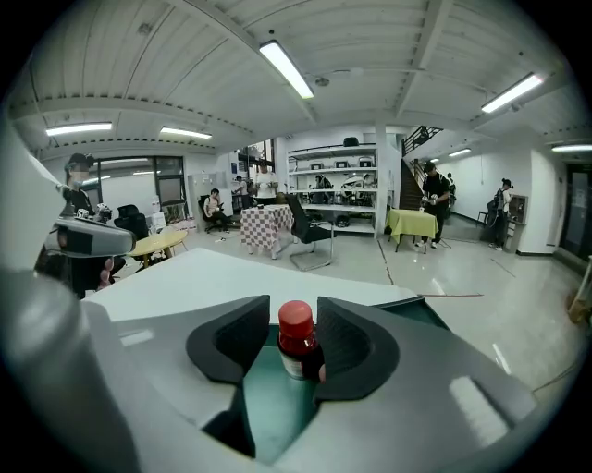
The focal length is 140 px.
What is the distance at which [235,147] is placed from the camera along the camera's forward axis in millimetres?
4375

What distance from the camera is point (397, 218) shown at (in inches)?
81.55

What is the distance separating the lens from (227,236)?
11.598 feet

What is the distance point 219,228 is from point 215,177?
1960 mm

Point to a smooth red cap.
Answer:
(297, 316)

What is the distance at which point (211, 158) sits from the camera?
4780mm

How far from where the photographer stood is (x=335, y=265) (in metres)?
1.959

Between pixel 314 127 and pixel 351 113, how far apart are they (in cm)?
98.8

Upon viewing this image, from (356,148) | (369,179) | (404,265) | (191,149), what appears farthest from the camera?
(191,149)

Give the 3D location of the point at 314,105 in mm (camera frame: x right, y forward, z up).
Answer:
(461, 2485, 2835)

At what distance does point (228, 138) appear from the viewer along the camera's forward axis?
3937mm

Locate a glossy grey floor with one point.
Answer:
[462, 276]

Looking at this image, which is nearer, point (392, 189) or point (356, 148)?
point (356, 148)

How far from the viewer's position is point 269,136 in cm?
375.5

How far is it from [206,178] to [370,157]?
16.368 feet

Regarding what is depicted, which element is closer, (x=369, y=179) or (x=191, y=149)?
(x=369, y=179)

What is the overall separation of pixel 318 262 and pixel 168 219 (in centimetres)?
509.4

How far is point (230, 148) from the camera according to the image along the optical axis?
14.650 feet

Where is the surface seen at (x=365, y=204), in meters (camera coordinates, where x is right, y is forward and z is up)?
(2.050, 3.690, 0.809)
